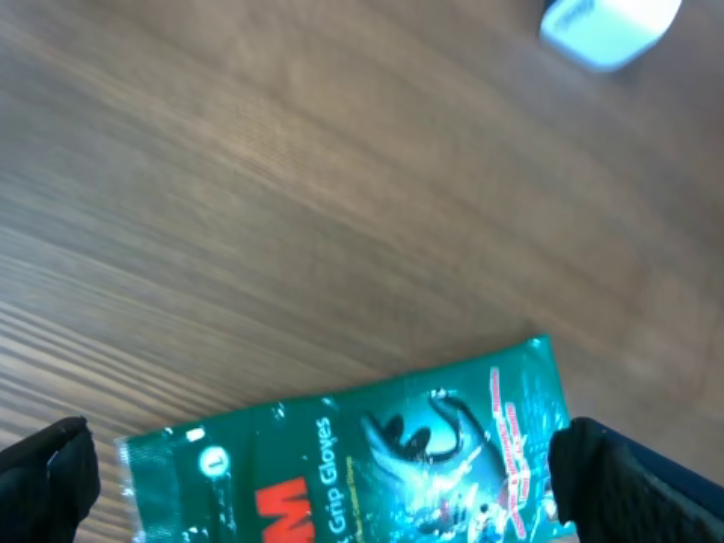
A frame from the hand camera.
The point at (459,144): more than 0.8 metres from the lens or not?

No.

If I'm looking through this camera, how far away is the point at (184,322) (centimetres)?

It's roughly 26.6 centimetres from the lens.

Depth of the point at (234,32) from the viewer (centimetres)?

29.8 centimetres.

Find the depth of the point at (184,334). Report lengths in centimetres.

26.6 centimetres or so.

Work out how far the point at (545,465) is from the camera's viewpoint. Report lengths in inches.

I'd estimate 13.5 inches.

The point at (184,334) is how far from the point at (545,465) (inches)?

roughly 10.1 inches

